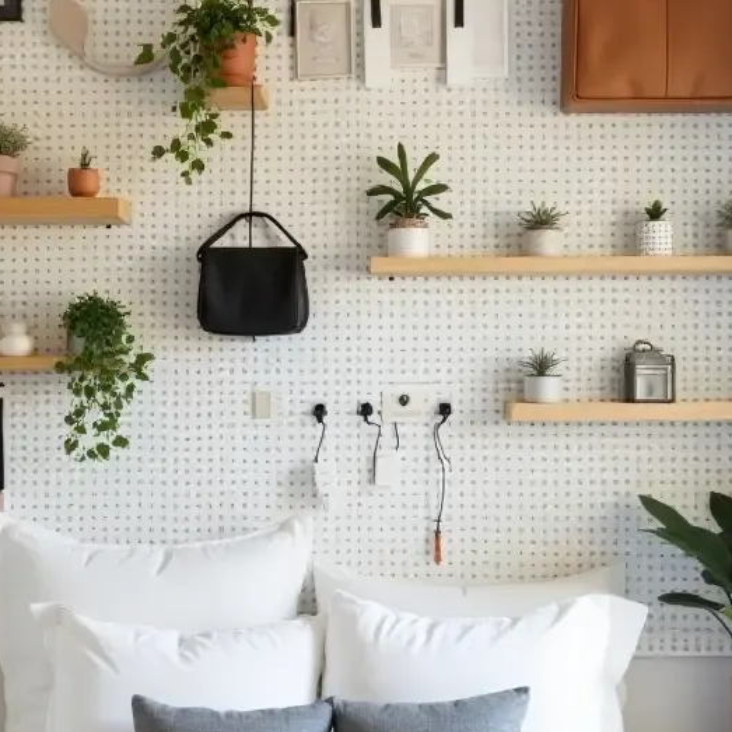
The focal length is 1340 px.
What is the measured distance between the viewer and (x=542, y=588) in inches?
114

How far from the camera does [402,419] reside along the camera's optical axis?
305 cm

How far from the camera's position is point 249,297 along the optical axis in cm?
295

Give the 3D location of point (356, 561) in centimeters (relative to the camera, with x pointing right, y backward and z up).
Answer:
(-2, -304, -44)

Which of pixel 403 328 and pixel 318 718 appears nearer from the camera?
pixel 318 718

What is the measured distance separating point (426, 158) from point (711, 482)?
97 cm

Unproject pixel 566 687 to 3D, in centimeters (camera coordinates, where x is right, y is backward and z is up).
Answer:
(38, -256, -61)

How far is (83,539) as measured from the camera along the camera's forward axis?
3017 millimetres

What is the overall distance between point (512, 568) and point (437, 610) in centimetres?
26

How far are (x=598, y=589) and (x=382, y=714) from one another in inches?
28.5

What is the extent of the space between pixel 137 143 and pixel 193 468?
748 mm

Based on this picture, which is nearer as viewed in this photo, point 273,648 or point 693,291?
point 273,648

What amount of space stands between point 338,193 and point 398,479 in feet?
2.17

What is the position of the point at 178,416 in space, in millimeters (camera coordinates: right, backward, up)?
(-426, -3039, -115)

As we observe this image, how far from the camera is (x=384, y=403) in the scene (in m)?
3.05

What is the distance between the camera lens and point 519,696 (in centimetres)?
243

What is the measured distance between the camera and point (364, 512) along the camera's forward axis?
9.97 feet

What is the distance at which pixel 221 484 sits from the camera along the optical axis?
3.04 m

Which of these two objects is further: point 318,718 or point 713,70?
point 713,70

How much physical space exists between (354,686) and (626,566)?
30.7 inches

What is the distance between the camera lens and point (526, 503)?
305 centimetres
